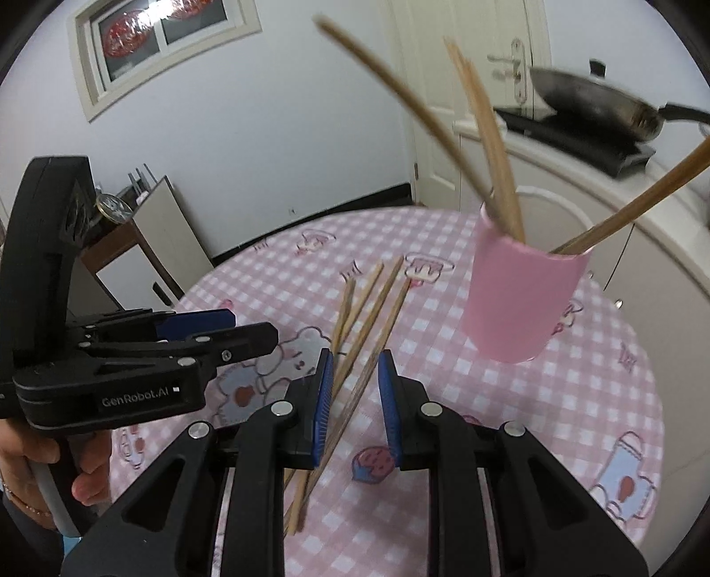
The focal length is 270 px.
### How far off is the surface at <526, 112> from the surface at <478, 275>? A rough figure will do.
about 0.46m

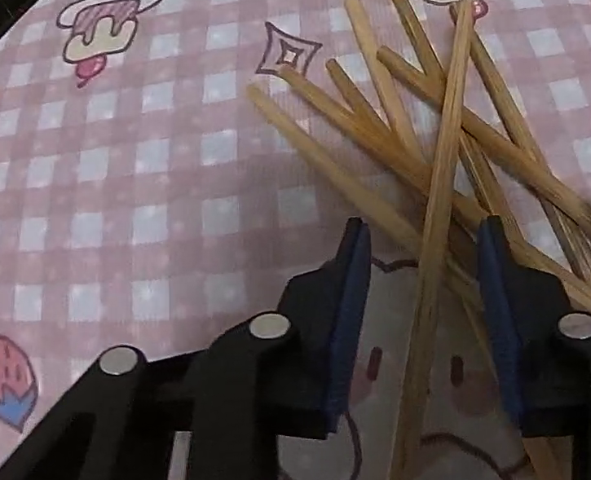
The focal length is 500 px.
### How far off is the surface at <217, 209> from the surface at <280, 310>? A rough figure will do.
about 0.07m

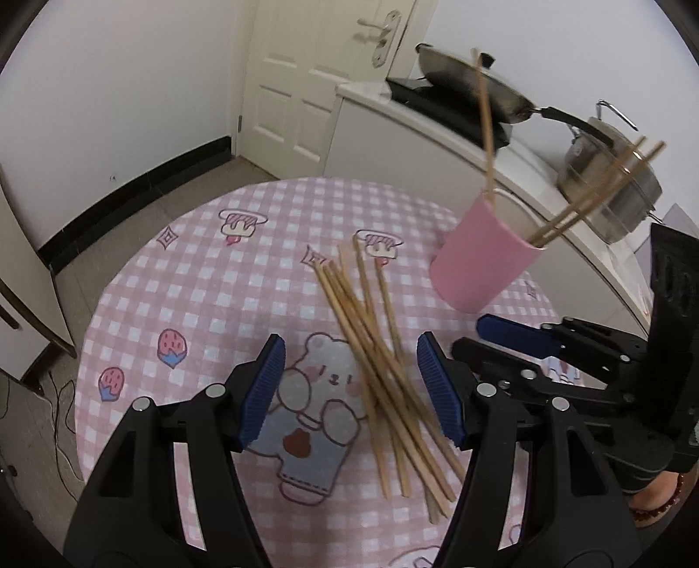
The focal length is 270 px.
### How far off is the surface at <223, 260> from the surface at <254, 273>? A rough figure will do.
about 0.03m

